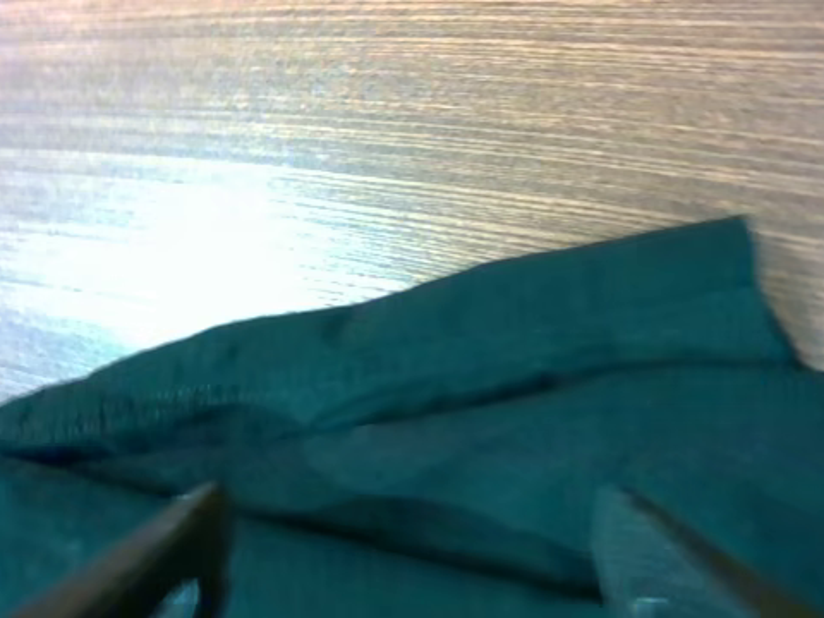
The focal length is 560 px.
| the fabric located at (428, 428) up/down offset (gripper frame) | down by 4.4cm |
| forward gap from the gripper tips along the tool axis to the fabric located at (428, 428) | 8.3cm |
